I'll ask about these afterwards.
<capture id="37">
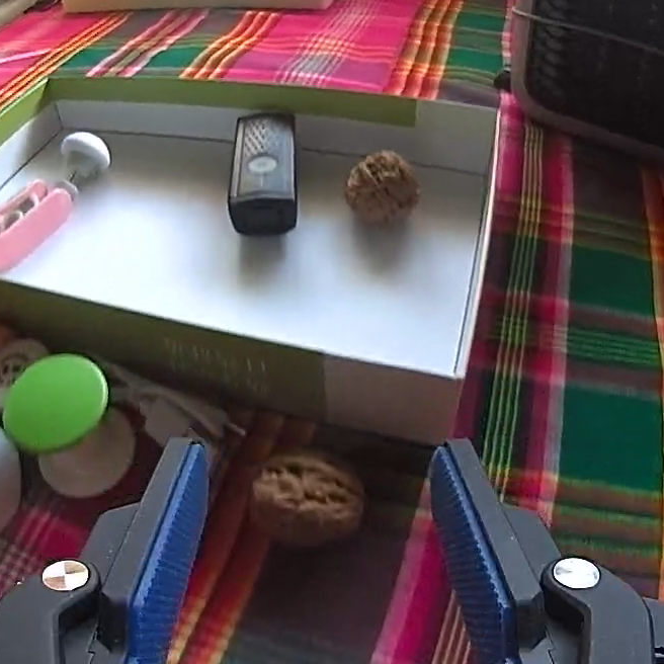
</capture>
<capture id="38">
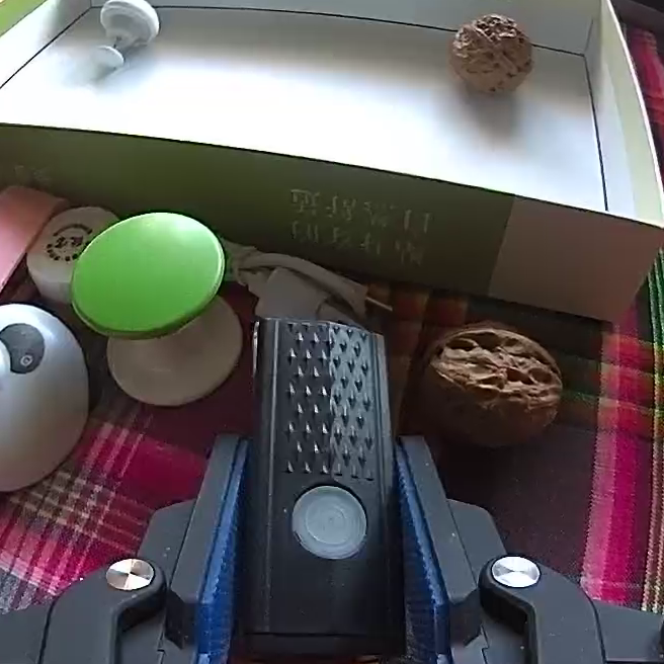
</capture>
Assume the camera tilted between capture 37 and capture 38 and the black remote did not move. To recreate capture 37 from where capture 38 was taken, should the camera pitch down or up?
Down
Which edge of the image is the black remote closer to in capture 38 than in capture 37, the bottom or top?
Bottom
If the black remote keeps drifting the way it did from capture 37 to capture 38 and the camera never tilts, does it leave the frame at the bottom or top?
Bottom
